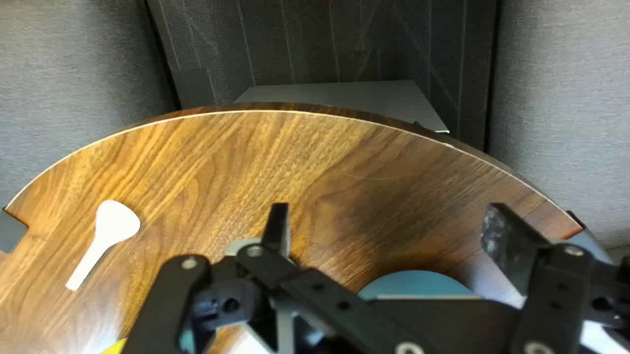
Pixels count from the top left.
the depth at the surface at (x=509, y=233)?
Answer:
13.9 centimetres
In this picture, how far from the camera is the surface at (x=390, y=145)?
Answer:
27.7 centimetres
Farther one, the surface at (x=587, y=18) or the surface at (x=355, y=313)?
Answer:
The surface at (x=587, y=18)
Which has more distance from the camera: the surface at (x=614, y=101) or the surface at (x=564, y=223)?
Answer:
The surface at (x=614, y=101)
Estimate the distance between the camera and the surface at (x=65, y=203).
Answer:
32.8 centimetres
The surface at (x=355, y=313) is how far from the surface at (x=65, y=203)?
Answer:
34.2 centimetres
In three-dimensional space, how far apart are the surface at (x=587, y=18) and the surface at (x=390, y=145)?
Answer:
74.1 centimetres
